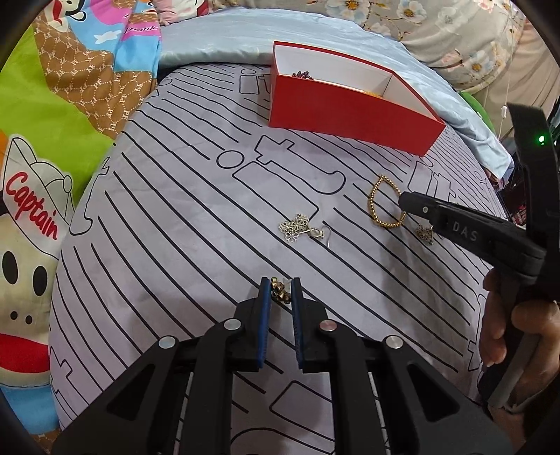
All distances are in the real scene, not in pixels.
(1) Calculate the distance from point 159,323 to point 369,344. Reply in plain English.
Solution: The estimated distance from point 369,344 to point 159,323 is 12.6 cm.
(2) What depth does the camera see point 159,323 at? Reply in plain English.
Solution: Point 159,323 has a depth from the camera of 11.7 cm.
(3) Please tell me the depth of point 359,72 as seen from the camera. Reply in plain English.
Solution: Point 359,72 has a depth from the camera of 29.7 cm.
(4) Tell which is farther away: point 138,276 or point 369,344. Reply in plain English.
Solution: Between point 138,276 and point 369,344, the object deeper in the scene is point 138,276.
(5) How far back from the lens is point 266,158? Reply in plain English.
Solution: The distance from the camera to point 266,158 is 19.8 cm.
(6) What is the direct line distance between point 257,319 and point 134,298? Reply in plain English.
Solution: The segment joining point 257,319 and point 134,298 has a length of 9.9 cm.
(7) How far into the scene is point 134,298, counting from the camera? Reply in plain English.
Solution: Point 134,298 lies at roughly 12.0 cm from the camera.
(8) From the camera, how far is point 257,319? Reply in plain English.
Solution: Point 257,319 has a depth from the camera of 8.5 cm.
